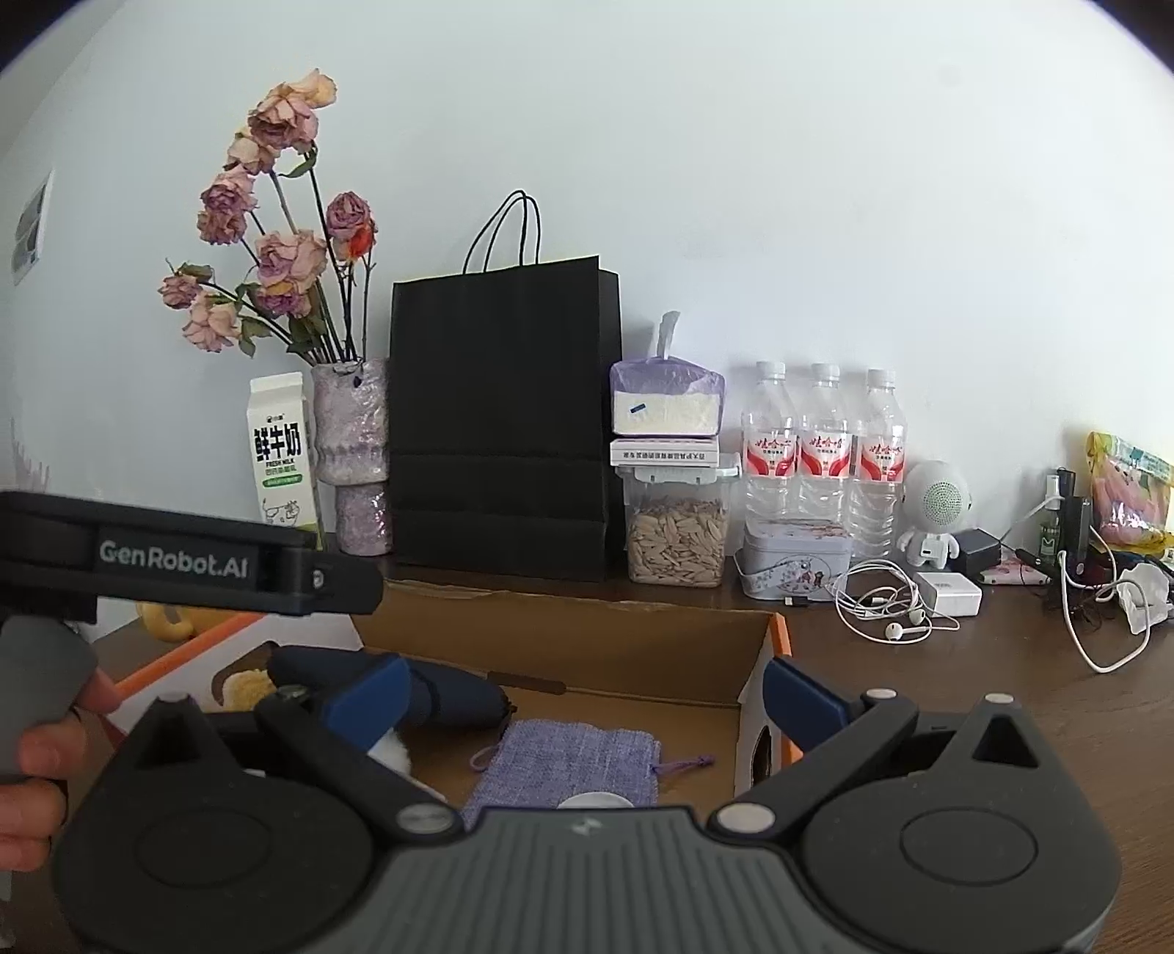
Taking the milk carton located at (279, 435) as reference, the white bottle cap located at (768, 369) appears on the right side in the photo.
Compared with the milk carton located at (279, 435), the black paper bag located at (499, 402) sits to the right in the photo.
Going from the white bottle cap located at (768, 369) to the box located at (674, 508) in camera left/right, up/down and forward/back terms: 4.3 in left, 6.0 in down and 0.8 in back.
